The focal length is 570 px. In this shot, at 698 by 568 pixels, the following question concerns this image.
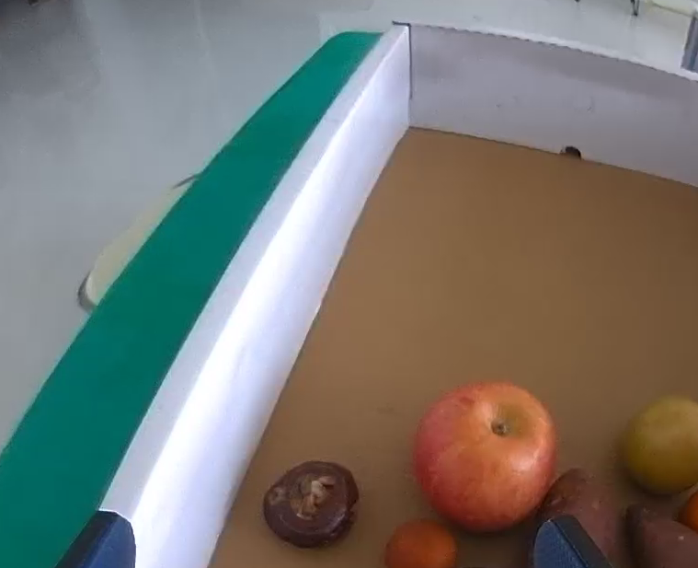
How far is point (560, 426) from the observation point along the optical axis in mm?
275

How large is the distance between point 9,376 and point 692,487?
4.009 feet

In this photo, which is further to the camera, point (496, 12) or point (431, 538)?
point (496, 12)

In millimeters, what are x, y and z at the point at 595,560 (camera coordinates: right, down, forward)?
(43, 46, 82)

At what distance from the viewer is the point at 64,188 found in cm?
148.4

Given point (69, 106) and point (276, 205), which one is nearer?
point (276, 205)

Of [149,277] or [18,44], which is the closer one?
[149,277]

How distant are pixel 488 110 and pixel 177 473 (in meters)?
0.374

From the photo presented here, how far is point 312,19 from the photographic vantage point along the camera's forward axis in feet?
6.894

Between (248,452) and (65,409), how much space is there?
130 mm

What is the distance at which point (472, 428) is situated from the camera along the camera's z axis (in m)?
0.218

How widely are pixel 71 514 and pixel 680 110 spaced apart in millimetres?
500

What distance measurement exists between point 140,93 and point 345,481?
189.5cm

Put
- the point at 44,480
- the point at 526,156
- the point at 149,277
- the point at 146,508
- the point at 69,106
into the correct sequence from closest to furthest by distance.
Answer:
the point at 146,508
the point at 44,480
the point at 149,277
the point at 526,156
the point at 69,106

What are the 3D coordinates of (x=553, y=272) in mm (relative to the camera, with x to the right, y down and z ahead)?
(131, -10, 350)

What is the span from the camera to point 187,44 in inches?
81.25

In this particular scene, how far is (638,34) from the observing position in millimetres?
1964

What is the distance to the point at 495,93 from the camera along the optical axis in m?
0.428

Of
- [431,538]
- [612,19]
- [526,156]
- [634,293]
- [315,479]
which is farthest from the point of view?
[612,19]

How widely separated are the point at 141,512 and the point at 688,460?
0.769 ft

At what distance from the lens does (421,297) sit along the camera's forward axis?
339 mm

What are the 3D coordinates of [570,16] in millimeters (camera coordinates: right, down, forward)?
(917, -1144, 2057)

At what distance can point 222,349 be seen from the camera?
20.4cm
